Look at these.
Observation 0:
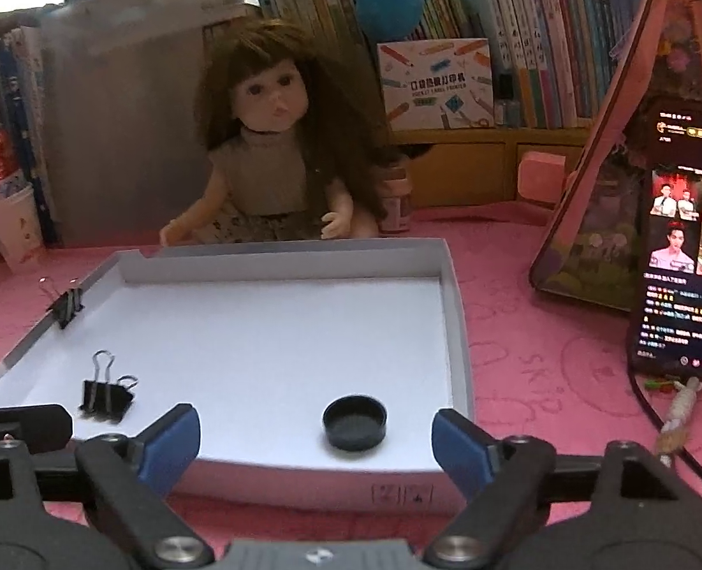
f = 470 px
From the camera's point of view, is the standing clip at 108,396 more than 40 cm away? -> no
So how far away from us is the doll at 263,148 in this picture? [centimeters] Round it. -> 42
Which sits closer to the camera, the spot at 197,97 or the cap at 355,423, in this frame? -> cap at 355,423
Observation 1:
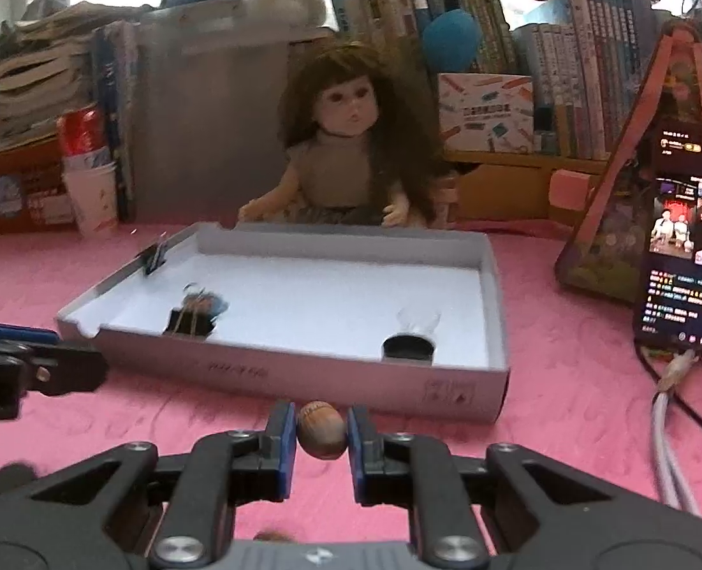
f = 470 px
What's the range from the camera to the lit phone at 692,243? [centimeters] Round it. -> 29
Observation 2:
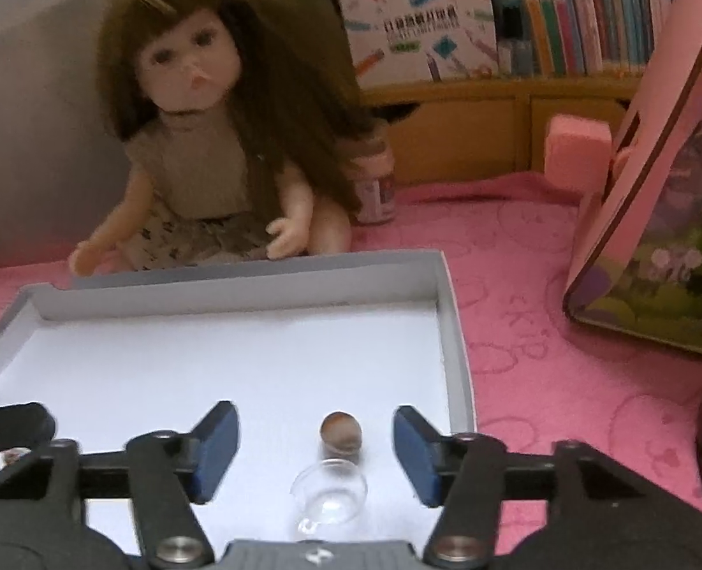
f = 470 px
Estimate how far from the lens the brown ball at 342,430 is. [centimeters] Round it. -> 20
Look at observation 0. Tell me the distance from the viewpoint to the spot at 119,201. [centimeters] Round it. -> 52
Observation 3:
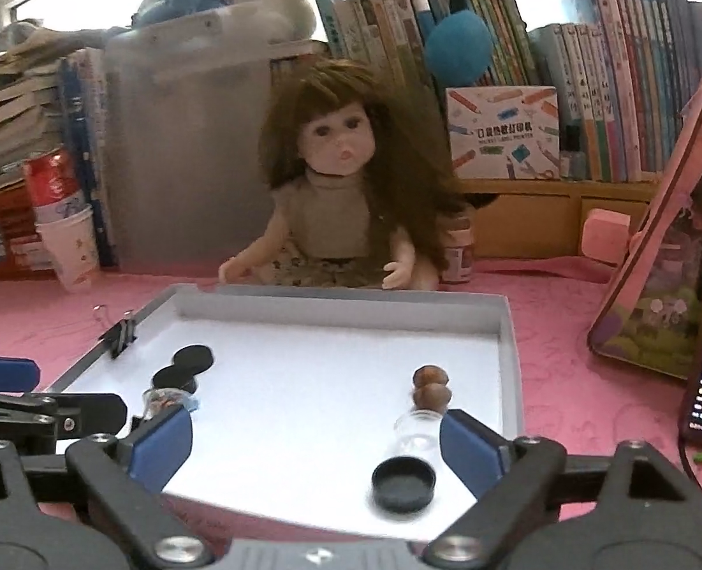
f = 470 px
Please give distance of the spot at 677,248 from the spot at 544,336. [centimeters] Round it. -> 14
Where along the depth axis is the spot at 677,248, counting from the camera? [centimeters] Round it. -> 27
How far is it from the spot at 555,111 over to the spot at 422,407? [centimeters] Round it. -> 33
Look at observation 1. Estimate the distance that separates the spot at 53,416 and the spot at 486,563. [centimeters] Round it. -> 28
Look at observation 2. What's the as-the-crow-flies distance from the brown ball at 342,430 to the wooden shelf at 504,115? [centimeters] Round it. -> 28
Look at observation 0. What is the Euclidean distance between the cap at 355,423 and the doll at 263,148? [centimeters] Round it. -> 28
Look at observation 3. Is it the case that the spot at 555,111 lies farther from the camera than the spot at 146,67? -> no
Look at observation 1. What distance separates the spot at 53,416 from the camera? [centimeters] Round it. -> 25
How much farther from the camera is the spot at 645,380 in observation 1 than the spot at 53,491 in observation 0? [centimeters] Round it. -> 20
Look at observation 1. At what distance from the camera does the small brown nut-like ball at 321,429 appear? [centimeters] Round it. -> 14
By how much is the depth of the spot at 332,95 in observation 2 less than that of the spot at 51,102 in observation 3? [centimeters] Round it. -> 20
